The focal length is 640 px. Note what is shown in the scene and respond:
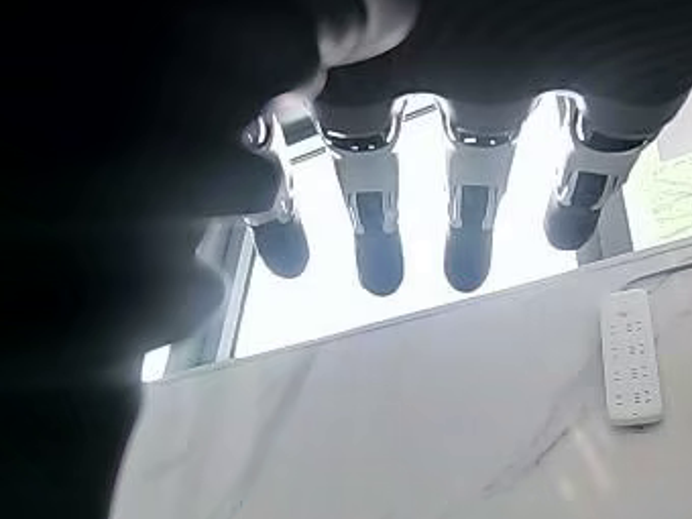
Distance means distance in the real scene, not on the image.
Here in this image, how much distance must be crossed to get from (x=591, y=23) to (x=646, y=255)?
3.267 feet

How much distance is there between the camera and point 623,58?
8.9cm

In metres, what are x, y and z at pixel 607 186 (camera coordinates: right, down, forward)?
(0.060, -0.017, 0.145)

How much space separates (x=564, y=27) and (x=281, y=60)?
0.125ft

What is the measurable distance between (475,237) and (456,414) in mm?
853

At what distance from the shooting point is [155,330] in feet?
0.21

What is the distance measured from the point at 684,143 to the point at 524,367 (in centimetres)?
42.4

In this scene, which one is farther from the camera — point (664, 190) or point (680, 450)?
point (664, 190)

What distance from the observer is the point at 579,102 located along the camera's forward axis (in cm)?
10.6

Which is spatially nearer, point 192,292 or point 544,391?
point 192,292

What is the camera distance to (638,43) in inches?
3.40

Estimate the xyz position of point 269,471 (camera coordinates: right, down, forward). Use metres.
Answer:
(-0.130, 0.363, 1.074)

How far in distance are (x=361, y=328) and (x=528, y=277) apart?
1.033 feet

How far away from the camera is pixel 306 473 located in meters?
1.04

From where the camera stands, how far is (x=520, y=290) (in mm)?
1057

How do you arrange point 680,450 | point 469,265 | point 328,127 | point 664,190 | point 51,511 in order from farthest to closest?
point 664,190 > point 680,450 > point 469,265 > point 328,127 > point 51,511

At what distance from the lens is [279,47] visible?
66mm

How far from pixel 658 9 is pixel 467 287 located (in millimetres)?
107

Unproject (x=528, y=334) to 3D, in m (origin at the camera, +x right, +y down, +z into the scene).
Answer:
(0.294, 0.120, 0.996)

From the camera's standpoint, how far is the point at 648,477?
0.77 m

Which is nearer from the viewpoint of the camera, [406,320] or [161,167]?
[161,167]

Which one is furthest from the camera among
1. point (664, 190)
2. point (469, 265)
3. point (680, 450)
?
point (664, 190)

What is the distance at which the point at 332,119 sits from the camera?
0.11 metres
